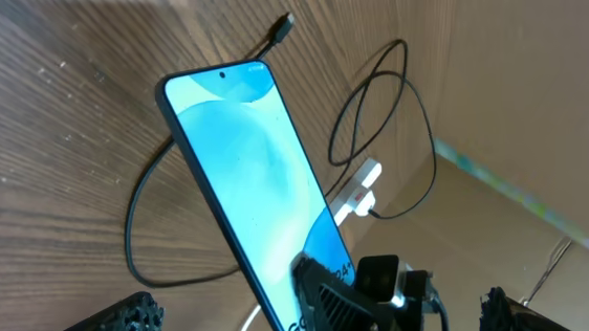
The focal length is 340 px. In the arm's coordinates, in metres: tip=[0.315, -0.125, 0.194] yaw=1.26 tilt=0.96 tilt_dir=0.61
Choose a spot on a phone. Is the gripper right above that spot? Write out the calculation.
Phone: at (221, 104)
Where the gripper would land: (19, 30)
Error right in the image ≈ 0.047 m
Error up in the image ≈ -0.022 m
Image right, in the arm's axes = (cos(yaw), sin(yaw)) = (cos(1.26), sin(1.26)) = (0.306, 0.952)
Image up, in the arm's axes = (-sin(yaw), cos(yaw)) = (-0.952, 0.306)
Move = error right × image right + error up × image up = 0.047 × (0.306, 0.952) + (-0.022) × (-0.952, 0.306) = (0.035, 0.038) m
Goal = tip + move = (0.315, -0.125) + (0.035, 0.038) = (0.350, -0.087) m
Length of the move = √(0.035² + 0.038²) = 0.052 m
Lined up (within 0.02 m)? 0.052 ≥ 0.02, so no
